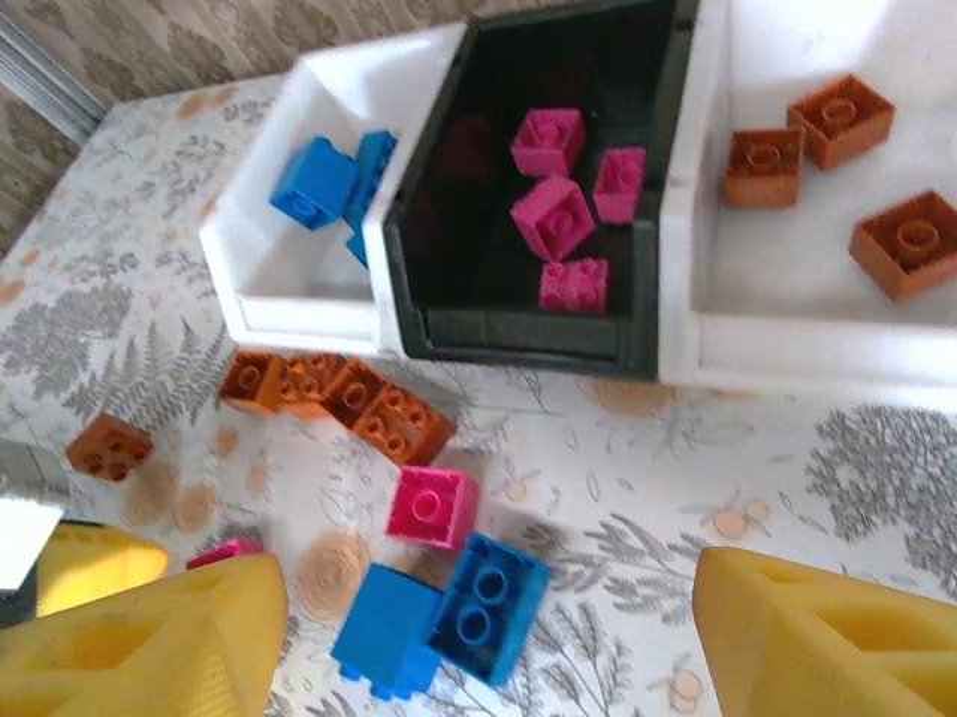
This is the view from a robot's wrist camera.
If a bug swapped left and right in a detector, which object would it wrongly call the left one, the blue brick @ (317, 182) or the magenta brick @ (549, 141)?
the magenta brick
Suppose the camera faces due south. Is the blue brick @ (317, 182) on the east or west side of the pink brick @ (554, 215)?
east
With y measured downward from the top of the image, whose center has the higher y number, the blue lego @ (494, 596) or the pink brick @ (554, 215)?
the blue lego
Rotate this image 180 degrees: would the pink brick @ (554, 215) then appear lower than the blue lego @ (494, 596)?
yes
